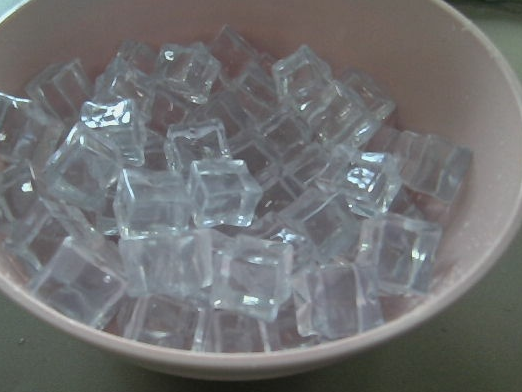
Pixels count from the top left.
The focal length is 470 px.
The ice located at 226,193 — how wide is it in reality (cm)? No need to be exact. Reply in plain English.
Answer:
A gripper closing on the ice located at 226,193 needs an opening of about 3 centimetres.
Can you tell how far the ice located at 226,193 is from the camera (cm)? No need to be exact. Reply in plain English.
Answer:
Relative to the camera, the ice located at 226,193 sits at a depth of 18 centimetres.
